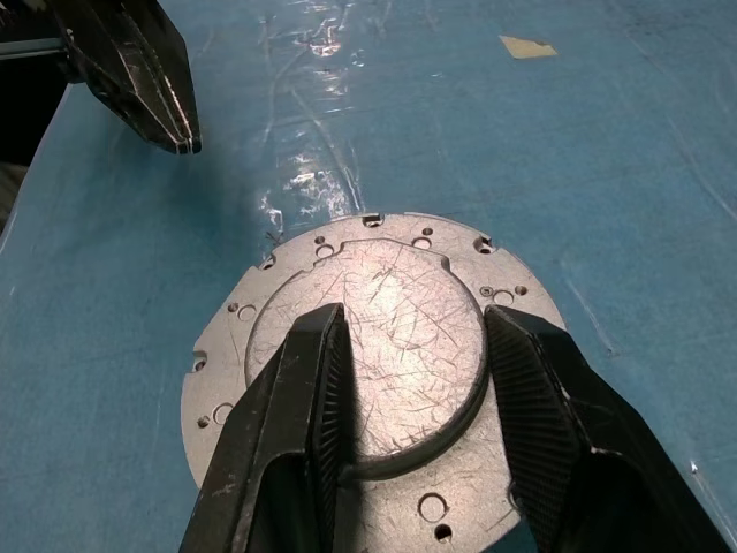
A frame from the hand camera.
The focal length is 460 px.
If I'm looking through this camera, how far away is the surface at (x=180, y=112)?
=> I'd say 0.133 m.
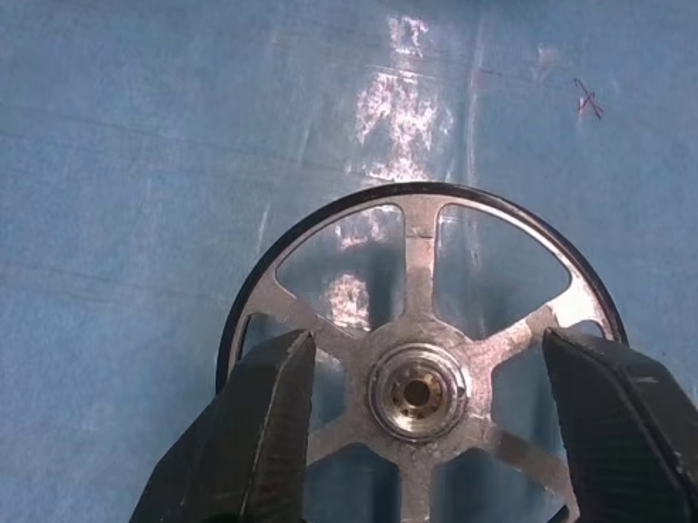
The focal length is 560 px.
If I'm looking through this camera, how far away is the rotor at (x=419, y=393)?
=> I'd say 0.108 m.
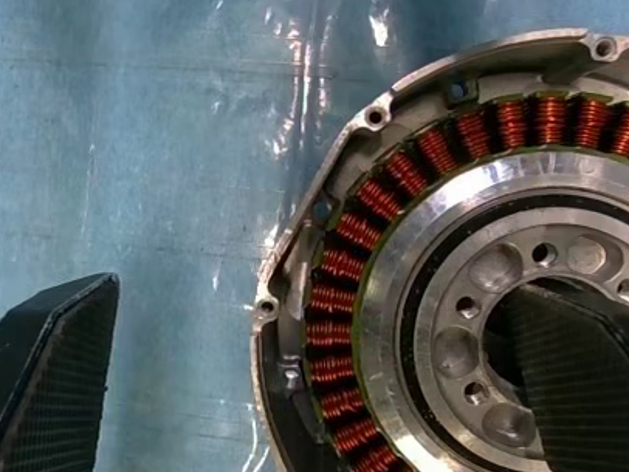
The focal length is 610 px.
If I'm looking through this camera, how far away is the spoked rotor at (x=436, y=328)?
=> I'd say 0.103 m.
